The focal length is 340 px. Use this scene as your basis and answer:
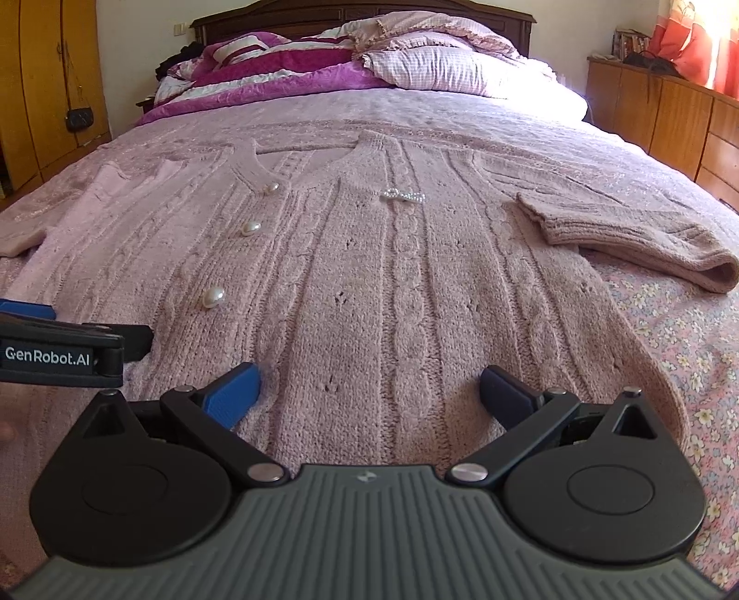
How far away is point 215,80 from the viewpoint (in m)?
1.408

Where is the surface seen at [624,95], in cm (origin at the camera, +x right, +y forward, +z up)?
(148.0, 133.7, 111.6)

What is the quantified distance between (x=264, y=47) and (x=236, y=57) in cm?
16.0

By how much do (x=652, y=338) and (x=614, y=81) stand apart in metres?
2.235

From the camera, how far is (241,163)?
0.352m

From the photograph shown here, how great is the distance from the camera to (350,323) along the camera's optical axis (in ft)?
0.539

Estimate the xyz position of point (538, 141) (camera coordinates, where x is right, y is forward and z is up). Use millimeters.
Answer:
(300, 517, 262)

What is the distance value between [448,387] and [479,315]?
0.151 feet

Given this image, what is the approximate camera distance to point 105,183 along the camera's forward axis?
315mm

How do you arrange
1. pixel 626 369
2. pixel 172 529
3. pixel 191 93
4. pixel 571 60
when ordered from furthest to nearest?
pixel 571 60 > pixel 191 93 > pixel 626 369 > pixel 172 529

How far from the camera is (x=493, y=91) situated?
3.583 ft

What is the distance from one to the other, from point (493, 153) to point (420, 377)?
0.370 m

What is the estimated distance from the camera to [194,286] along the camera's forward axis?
181 mm

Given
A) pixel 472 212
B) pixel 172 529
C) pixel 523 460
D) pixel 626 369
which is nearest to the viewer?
pixel 172 529

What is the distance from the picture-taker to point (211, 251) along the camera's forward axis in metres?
0.211

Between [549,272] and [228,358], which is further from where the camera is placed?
[549,272]

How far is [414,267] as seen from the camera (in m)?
0.197

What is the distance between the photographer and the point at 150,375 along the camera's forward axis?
13.4 cm

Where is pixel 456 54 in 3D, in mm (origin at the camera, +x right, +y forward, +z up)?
(325, 1027, 862)

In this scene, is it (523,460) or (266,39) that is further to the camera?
(266,39)

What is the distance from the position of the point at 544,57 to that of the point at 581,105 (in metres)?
0.962

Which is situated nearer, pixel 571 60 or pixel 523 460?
pixel 523 460

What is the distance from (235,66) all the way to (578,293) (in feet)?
6.089
